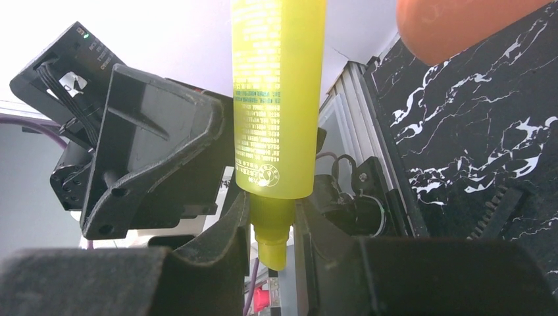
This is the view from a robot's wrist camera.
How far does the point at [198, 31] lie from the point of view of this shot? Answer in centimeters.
Estimated at 50.3 centimeters.

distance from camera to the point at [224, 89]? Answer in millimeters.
That's 620 millimeters.

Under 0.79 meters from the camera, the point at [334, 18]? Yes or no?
Yes.

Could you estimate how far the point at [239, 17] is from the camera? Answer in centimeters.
The camera is 11.3 centimeters from the point at [239, 17].

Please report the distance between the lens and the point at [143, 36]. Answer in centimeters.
50.1 centimeters or so.

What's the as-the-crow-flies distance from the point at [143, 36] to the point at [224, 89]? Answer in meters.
About 0.182 meters.

